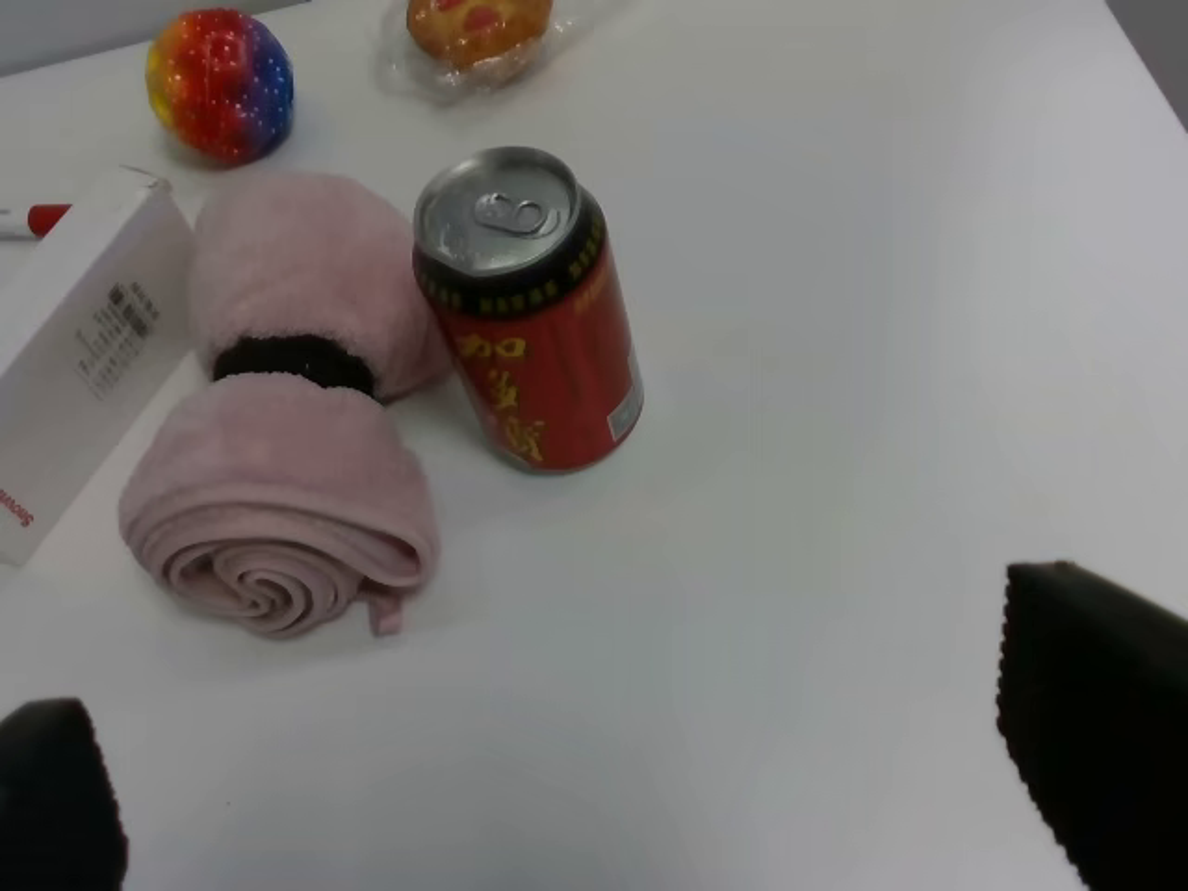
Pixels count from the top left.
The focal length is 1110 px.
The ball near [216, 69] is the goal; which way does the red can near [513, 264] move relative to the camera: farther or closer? Farther
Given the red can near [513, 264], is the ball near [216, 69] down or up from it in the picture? Up
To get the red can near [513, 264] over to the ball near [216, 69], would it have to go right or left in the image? Left
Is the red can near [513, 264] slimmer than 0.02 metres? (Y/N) N
